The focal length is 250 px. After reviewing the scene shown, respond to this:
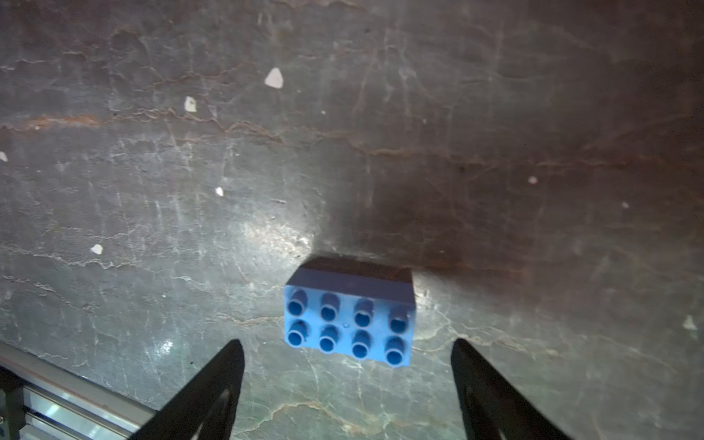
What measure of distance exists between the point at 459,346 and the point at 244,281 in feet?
0.386

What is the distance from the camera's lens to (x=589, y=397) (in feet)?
0.417

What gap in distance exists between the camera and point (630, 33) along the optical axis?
92 mm

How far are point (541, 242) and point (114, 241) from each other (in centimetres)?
24.3

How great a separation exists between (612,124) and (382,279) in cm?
11.5

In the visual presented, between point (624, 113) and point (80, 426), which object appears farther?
point (80, 426)

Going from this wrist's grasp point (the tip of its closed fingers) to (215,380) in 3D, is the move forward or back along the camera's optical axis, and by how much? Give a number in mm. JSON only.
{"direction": "back", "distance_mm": 18}

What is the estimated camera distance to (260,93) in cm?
12.1

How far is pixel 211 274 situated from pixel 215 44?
116mm

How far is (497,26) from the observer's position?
9.9 cm

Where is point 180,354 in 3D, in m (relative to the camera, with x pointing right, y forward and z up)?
(-0.115, 0.170, -0.090)

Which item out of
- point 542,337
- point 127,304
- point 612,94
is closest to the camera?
point 612,94

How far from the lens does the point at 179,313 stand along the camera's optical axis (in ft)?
0.530

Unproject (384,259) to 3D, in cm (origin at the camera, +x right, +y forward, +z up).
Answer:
(1.9, 12.9, -2.1)

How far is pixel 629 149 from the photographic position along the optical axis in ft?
0.329

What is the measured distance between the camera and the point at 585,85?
3.87 inches

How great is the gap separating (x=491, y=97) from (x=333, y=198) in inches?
3.20

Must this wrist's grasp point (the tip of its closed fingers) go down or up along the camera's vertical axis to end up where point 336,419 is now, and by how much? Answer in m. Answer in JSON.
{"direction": "down", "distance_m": 0.072}

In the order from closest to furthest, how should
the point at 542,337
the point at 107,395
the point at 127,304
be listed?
the point at 542,337
the point at 127,304
the point at 107,395

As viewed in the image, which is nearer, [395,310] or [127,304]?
[395,310]

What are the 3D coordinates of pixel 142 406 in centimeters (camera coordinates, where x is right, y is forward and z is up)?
(-15.9, 19.1, -13.8)

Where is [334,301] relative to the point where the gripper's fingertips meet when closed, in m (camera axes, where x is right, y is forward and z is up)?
(-0.007, 0.021, 0.013)

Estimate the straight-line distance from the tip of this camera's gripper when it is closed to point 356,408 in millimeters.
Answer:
86

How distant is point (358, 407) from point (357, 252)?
9.6cm

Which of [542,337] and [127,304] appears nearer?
[542,337]

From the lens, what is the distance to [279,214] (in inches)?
5.25

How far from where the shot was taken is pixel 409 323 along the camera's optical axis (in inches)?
4.46
